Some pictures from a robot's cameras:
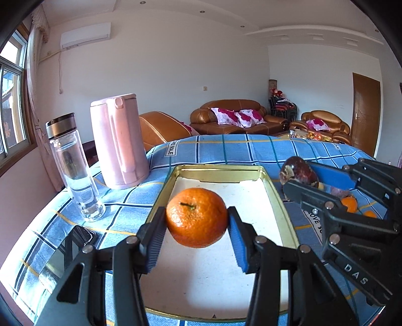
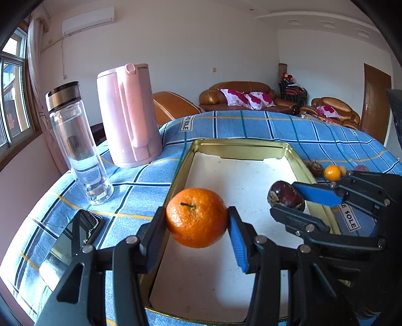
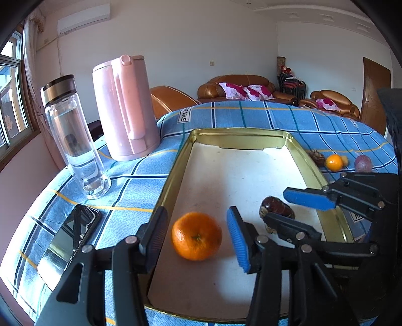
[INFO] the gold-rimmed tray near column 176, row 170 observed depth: 20 cm.
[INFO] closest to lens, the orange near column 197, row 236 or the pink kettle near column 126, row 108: The orange.
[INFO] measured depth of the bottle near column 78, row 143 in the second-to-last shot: 19 cm.
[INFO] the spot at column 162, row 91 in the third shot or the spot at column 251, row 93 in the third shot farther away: The spot at column 251, row 93 in the third shot.
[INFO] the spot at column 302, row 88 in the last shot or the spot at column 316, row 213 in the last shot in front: The spot at column 316, row 213 in the last shot.
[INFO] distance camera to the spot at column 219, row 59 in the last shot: 236 cm.
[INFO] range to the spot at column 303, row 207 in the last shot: 17 cm.
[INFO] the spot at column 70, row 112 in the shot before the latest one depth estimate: 16 cm.
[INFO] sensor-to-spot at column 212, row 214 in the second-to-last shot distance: 10 cm.
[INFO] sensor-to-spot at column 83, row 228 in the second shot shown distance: 18 cm.
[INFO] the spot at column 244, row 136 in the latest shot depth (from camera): 28 cm.
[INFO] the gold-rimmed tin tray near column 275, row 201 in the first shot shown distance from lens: 24 cm.
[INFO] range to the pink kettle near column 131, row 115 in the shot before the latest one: 23 cm.
